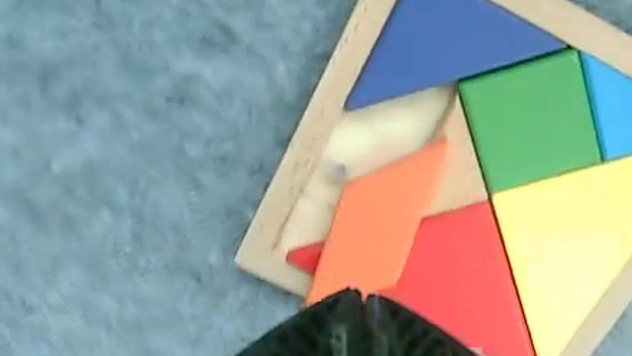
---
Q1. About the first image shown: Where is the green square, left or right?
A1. right

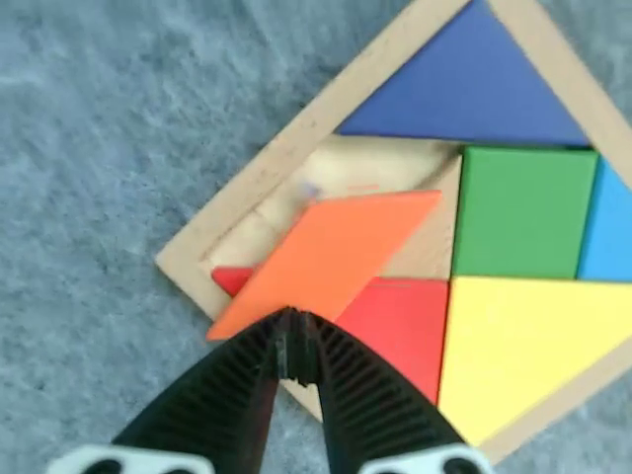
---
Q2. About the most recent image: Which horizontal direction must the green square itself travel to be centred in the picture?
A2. left

